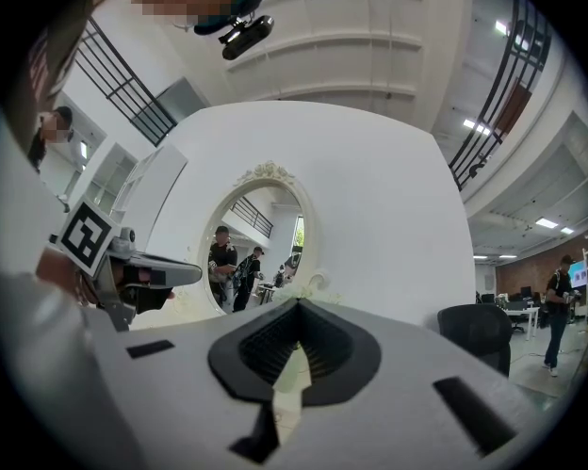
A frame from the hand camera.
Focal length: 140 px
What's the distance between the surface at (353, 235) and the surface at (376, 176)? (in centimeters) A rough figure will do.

28 centimeters

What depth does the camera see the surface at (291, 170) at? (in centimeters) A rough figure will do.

61 centimeters

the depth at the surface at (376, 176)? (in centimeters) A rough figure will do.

51 centimeters

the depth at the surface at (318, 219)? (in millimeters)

484 millimeters

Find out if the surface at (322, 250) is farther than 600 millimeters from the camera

no

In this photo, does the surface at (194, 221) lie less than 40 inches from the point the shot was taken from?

yes

